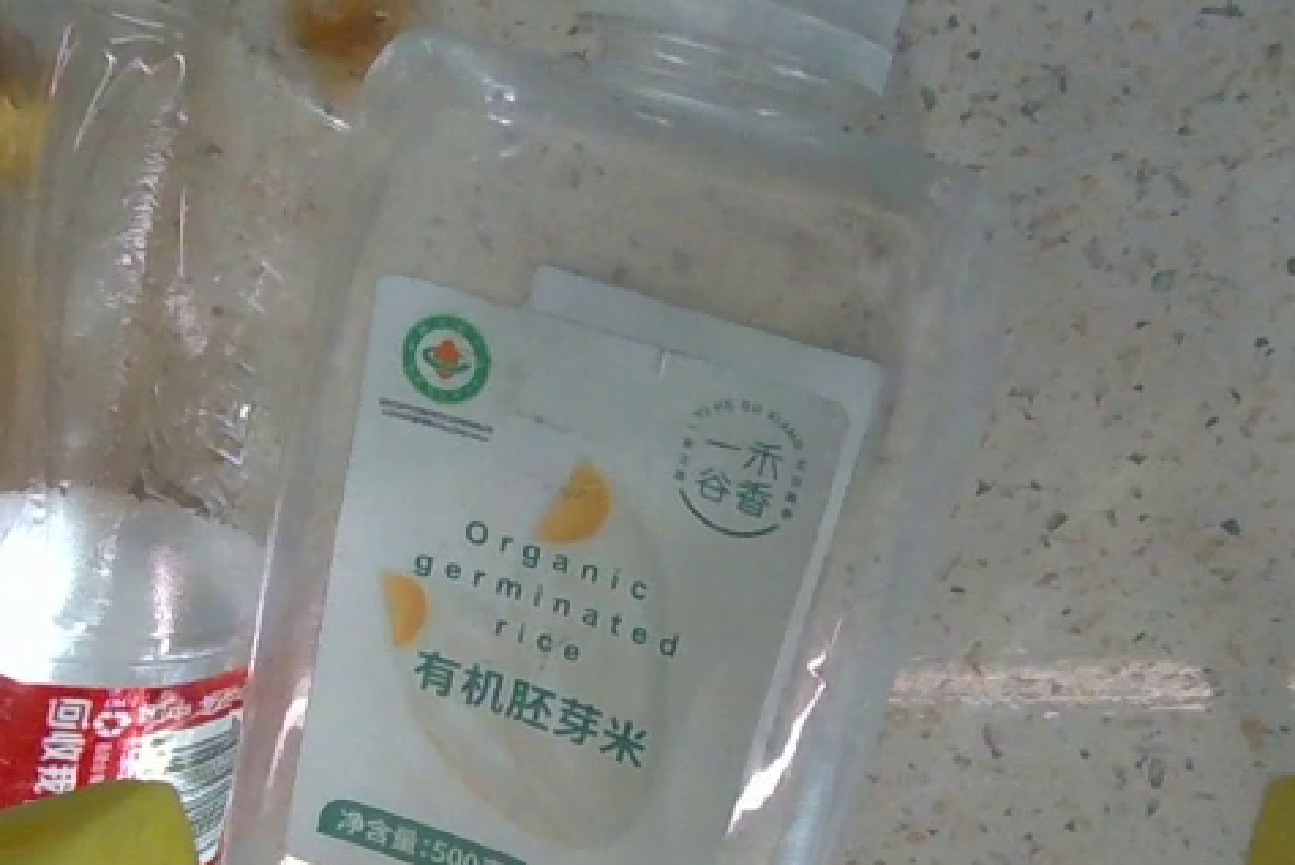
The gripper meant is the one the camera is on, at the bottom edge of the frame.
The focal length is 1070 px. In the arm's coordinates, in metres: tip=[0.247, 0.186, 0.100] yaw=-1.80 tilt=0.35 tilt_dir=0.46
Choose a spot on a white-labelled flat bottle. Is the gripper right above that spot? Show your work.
White-labelled flat bottle: at (603, 593)
Spot straight below the gripper: (793, 651)
Gap right in the image ≈ -0.023 m
Gap up in the image ≈ 0.007 m
Image right, in the arm's axes = (cos(yaw), sin(yaw)) = (cos(-1.80), sin(-1.80)) = (-0.227, -0.974)
Image up, in the arm's axes = (-sin(yaw), cos(yaw)) = (0.974, -0.227)
Move = gap right · image right + gap up · image up = -0.023 · (-0.227, -0.974) + 0.007 · (0.974, -0.227) = (0.012, 0.021) m
New position = tip + move = (0.247, 0.186) + (0.012, 0.021) = (0.259, 0.207) m
Length of the move = √(0.012² + 0.021²) = 0.024 m
Lined up (within 0.02 m)? 0.024 ≥ 0.02, so no
